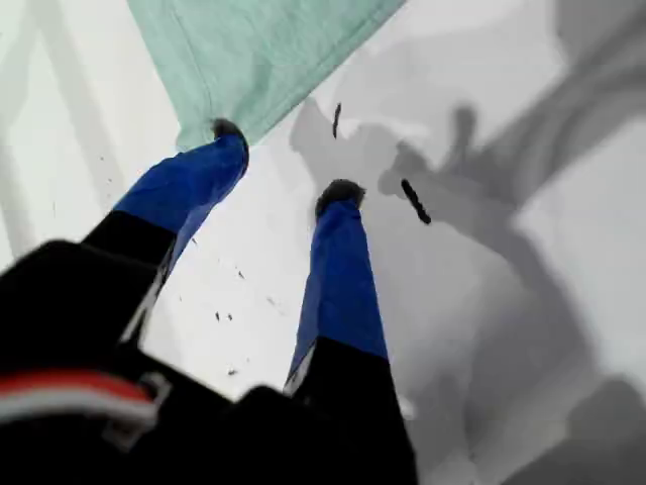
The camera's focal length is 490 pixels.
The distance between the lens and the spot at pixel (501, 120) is 13 centimetres.
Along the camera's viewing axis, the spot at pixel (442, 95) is 14 centimetres out.
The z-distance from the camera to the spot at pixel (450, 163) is 14 centimetres.
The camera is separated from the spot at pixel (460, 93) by 13 centimetres.
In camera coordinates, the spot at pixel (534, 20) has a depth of 12 centimetres.
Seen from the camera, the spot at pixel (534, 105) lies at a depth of 12 centimetres.
